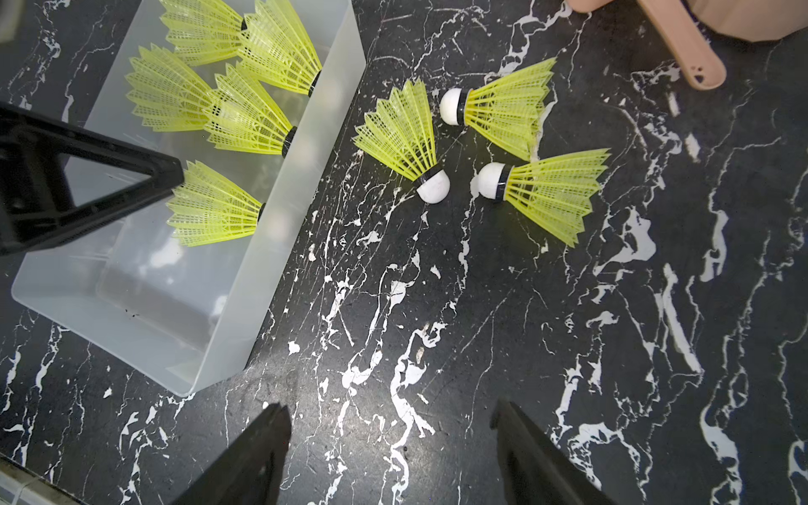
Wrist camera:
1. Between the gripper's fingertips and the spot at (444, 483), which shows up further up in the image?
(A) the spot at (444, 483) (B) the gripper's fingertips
(B)
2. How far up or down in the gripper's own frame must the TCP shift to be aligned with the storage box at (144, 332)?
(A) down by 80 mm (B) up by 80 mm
(A)
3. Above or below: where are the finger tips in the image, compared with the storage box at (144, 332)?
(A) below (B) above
(A)
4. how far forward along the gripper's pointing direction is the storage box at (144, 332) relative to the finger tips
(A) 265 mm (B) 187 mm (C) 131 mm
(C)
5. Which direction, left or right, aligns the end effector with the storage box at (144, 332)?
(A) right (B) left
(B)
